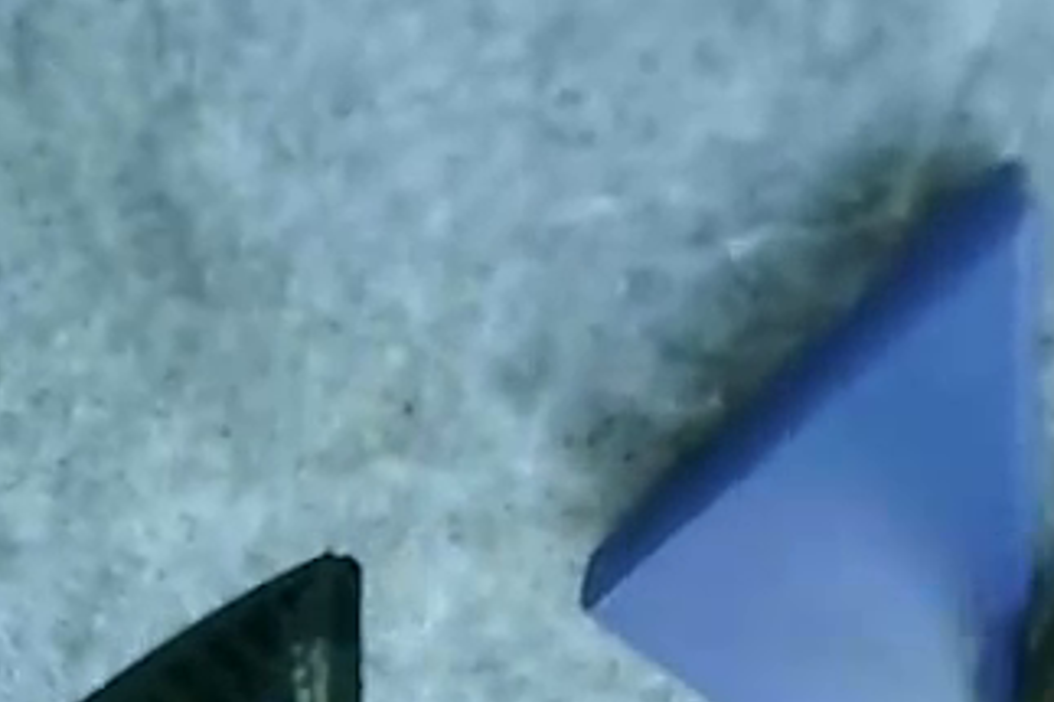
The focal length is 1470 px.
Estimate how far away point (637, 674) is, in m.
0.129
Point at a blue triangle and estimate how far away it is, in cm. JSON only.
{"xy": [827, 569], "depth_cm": 11.0}
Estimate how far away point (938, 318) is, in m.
0.099
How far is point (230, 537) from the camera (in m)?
0.130
